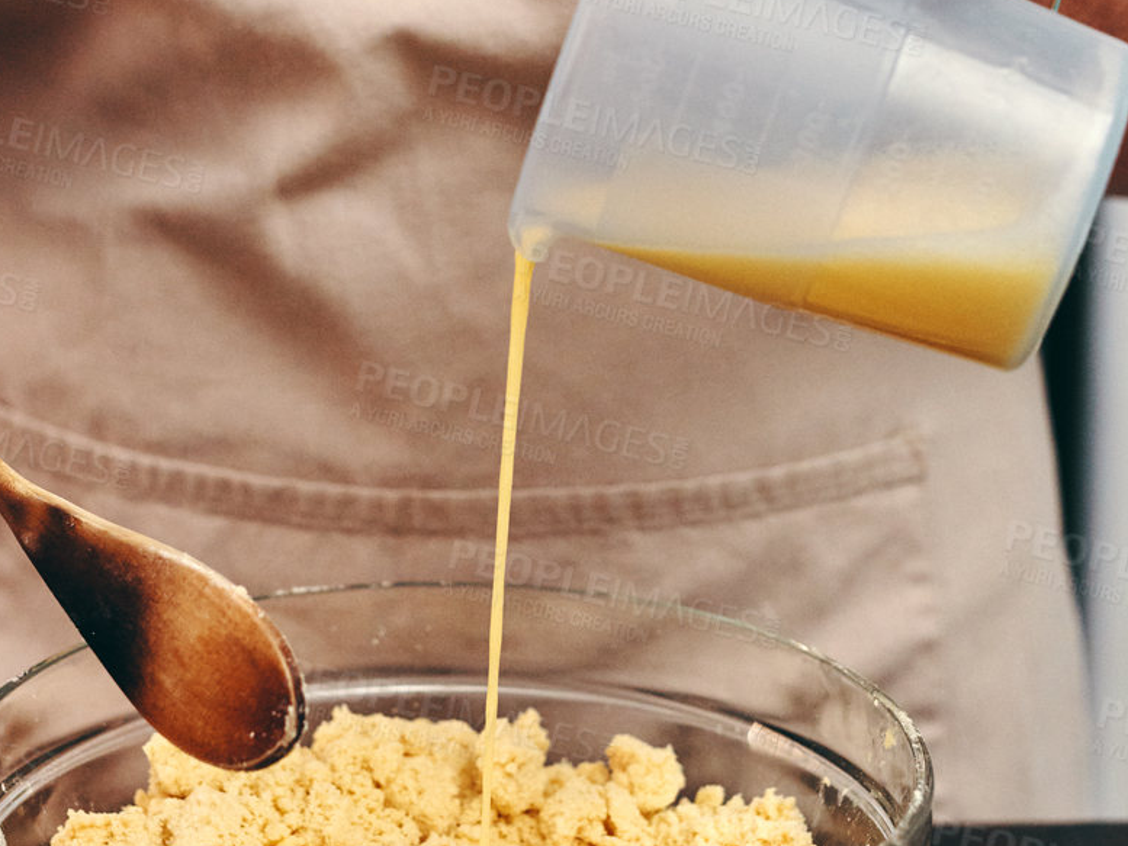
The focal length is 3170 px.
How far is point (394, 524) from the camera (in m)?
0.926
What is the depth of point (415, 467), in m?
0.924
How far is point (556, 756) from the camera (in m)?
0.800
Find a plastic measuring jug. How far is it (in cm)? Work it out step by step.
Position in the image: (820, 118)
Endpoints: (565, 39), (1093, 206)
Apparent span = sqrt((1093 - 565)^2 + (206 - 39)^2) = 554 px
True span: about 12.5 cm
Distance from the camera = focal length * true span / apparent span = 3170 * 12.5 / 554 = 71.5 cm
